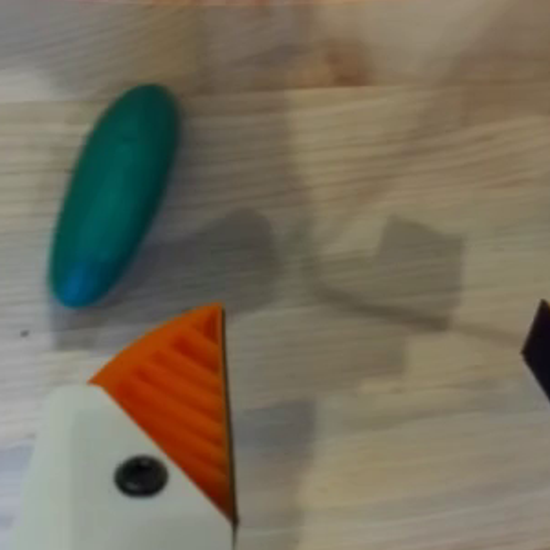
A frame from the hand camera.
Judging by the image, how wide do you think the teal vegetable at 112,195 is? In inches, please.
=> 1.3 inches
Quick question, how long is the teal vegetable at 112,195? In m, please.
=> 0.085 meters
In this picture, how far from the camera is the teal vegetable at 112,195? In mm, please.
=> 233 millimeters
